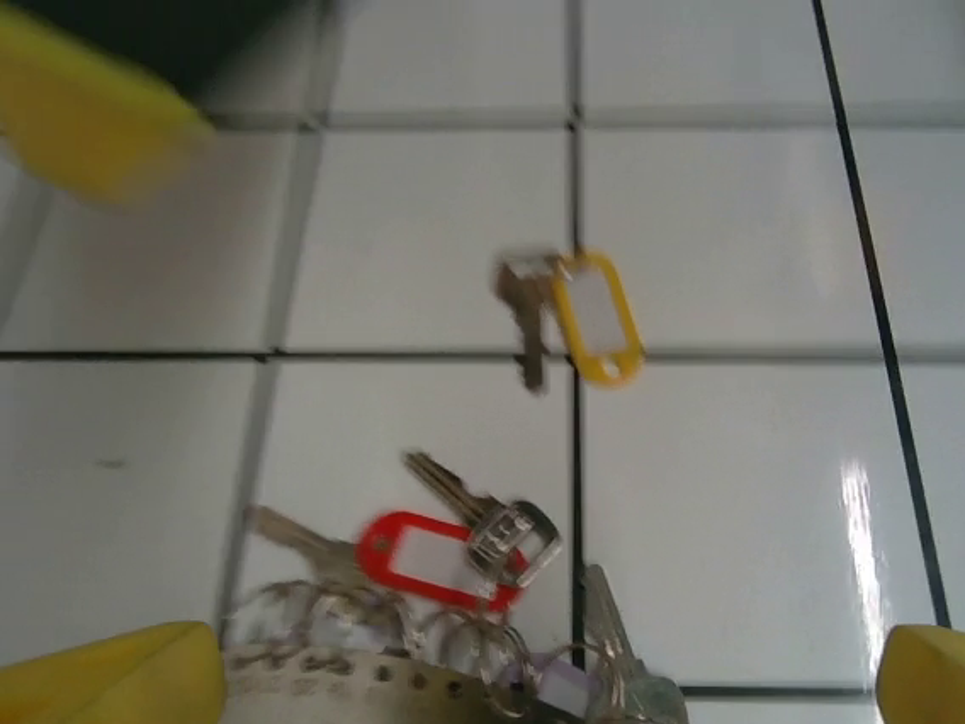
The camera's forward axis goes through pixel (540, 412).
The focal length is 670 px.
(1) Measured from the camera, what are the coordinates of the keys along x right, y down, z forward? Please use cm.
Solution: (-2.7, 4.1, 19.5)
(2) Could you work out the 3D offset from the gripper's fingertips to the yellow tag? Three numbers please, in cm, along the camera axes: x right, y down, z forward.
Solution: (1.4, -6.4, 12.7)
